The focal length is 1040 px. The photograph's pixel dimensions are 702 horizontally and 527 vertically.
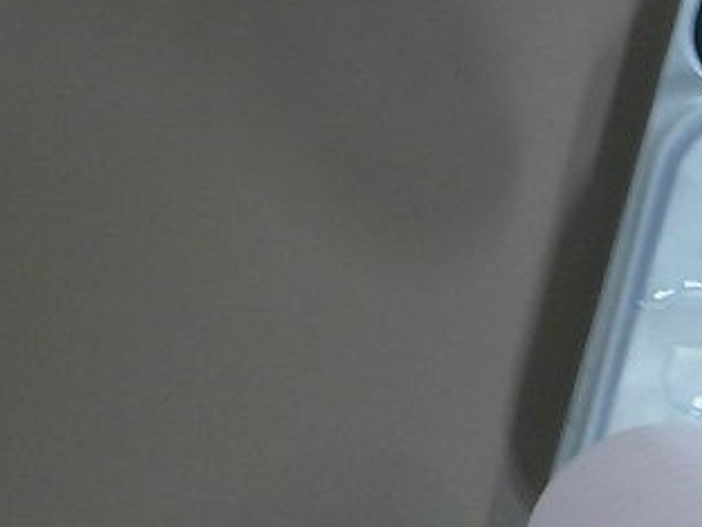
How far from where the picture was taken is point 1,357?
0.33 meters

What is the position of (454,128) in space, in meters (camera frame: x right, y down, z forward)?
(0.031, -0.040, 0.310)

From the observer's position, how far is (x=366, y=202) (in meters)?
0.32

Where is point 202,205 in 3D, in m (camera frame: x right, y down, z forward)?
(-0.044, -0.018, 0.318)

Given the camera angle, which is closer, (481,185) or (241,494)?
(481,185)

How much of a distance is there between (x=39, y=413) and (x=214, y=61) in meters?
0.12

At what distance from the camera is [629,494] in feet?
0.67

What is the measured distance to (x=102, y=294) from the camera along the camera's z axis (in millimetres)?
325

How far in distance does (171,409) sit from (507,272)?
0.11 meters

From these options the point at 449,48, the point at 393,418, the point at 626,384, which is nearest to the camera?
the point at 626,384

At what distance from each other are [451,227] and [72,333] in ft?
0.39

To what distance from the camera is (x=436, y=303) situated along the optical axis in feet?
1.05

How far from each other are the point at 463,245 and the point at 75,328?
0.391 feet

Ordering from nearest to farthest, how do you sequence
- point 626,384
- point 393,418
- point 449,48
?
point 626,384
point 449,48
point 393,418

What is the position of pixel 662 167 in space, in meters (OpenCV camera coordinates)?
(0.084, -0.026, 0.274)

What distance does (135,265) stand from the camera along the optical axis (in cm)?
32.3

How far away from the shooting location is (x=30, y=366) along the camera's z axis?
330 mm

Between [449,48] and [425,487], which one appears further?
[425,487]

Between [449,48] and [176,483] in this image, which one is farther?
[176,483]

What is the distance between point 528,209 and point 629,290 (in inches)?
1.82

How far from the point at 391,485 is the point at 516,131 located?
0.12m

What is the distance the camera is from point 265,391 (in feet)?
1.08

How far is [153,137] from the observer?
31.5cm
